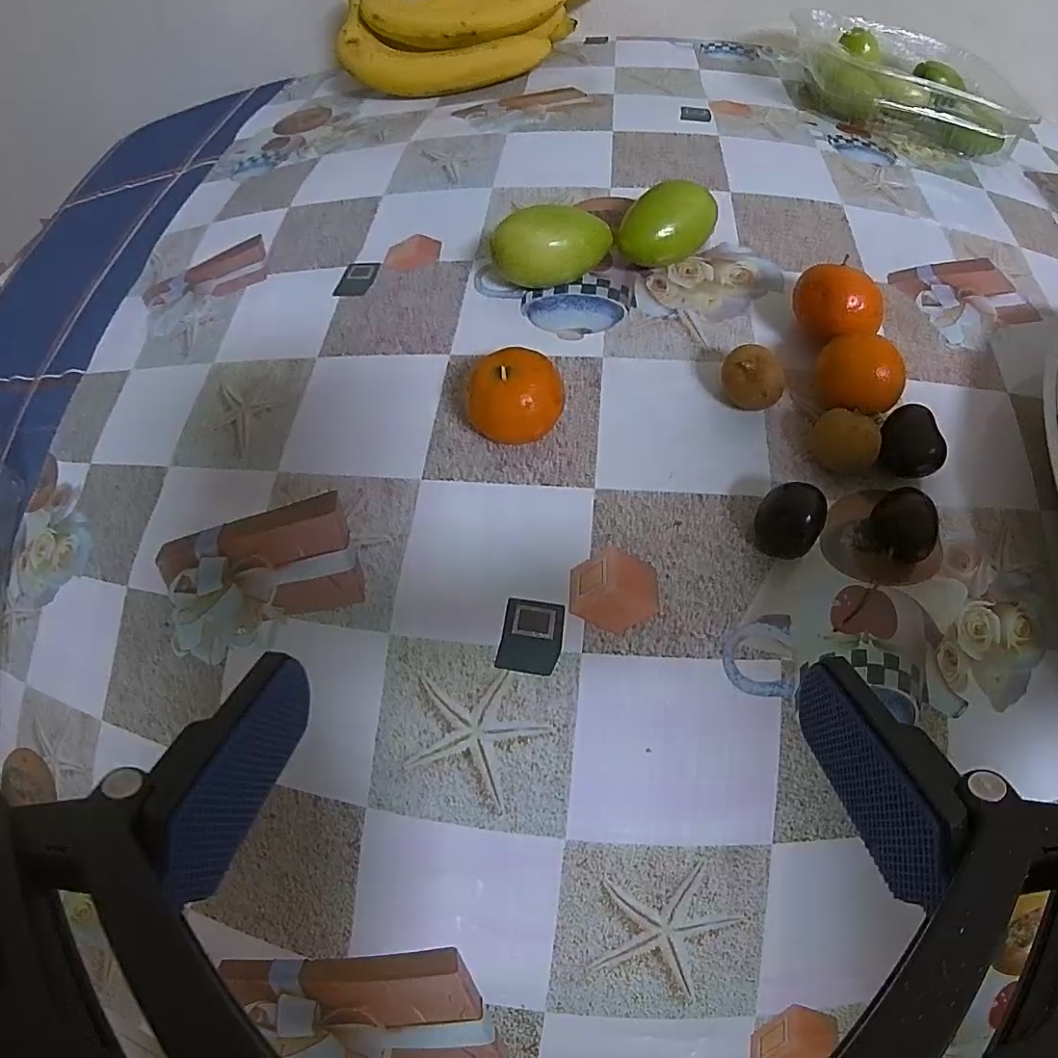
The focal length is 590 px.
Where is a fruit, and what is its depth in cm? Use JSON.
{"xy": [515, 394], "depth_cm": 20.3}
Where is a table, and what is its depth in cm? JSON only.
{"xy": [665, 731], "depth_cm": 17.1}
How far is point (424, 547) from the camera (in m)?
0.208
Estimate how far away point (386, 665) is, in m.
0.189
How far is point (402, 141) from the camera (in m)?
0.337
